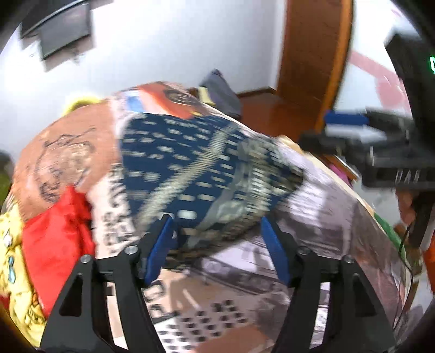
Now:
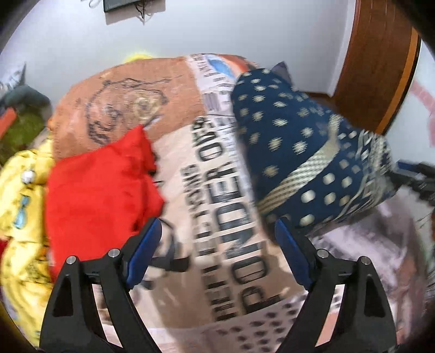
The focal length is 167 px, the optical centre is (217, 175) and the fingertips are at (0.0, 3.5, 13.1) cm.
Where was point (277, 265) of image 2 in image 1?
[168, 288]
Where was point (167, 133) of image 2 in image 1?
[95, 183]
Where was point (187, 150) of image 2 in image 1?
[105, 198]
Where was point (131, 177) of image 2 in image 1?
[71, 230]
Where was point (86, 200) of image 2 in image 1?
[50, 252]
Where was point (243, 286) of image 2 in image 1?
[148, 303]
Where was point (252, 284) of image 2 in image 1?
[154, 302]
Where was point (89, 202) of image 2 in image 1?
[52, 253]
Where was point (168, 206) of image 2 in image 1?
[99, 247]
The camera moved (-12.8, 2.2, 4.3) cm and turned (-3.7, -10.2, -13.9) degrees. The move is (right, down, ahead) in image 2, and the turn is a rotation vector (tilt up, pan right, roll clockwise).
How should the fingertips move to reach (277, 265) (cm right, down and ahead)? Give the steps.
Match in image 1: (168, 288)
Lens distortion: too large to triangulate
Depth by eye ≈ 15.9 cm
Right of the camera ≈ 6.8 cm
Down from the camera ≈ 10.2 cm
Offset = (right, down, depth) − fingertips = (6.8, 10.2, 15.9) − (0.0, 3.5, 13.1) = (6.8, 6.7, 2.8) cm
Between the fingers? no
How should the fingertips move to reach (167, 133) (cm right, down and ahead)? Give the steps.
Match in image 1: (95, 183)
Lens distortion: too large to triangulate
Depth by eye ≈ 33.9 cm
Right of the camera ≈ -10.9 cm
Down from the camera ≈ -9.0 cm
Offset = (right, down, depth) − fingertips = (-10.9, -9.0, 33.9) − (0.0, 3.5, 13.1) = (-10.9, -12.5, 20.8) cm
Between the fingers? no
